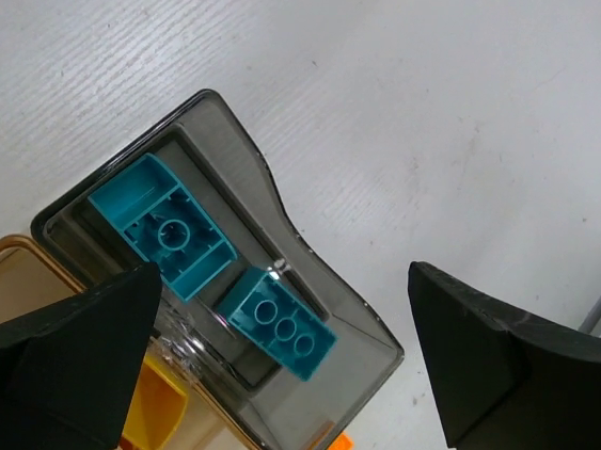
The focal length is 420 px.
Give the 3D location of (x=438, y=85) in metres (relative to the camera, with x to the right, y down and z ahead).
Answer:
(0.094, -0.095, 0.284)

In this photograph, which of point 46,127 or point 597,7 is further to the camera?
point 597,7

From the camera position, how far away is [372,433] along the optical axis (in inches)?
11.63

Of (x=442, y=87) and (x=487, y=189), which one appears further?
(x=487, y=189)

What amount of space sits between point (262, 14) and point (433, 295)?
17.7 cm

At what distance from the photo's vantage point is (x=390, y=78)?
0.265 meters

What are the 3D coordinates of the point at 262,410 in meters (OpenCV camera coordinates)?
(-0.023, 0.111, 0.250)

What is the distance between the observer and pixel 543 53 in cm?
32.9

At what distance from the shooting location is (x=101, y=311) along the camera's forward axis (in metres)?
0.107

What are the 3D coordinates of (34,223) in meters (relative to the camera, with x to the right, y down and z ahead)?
(-0.085, -0.001, 0.133)

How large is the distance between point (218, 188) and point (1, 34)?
0.371 feet

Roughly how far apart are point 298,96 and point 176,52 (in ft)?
0.227

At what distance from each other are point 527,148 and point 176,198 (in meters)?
0.288

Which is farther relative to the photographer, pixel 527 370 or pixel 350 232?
pixel 350 232

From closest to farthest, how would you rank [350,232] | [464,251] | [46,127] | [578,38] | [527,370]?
[527,370], [46,127], [350,232], [464,251], [578,38]

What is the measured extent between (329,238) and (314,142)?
59mm

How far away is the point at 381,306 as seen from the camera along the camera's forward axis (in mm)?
285

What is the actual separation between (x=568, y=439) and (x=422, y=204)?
0.234 m

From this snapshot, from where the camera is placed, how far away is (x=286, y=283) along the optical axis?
0.249m

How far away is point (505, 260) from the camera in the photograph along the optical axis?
338 mm

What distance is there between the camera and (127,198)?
6.55 inches

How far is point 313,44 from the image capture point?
0.238m

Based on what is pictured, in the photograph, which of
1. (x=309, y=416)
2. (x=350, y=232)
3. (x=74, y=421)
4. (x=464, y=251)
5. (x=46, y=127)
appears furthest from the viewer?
(x=464, y=251)
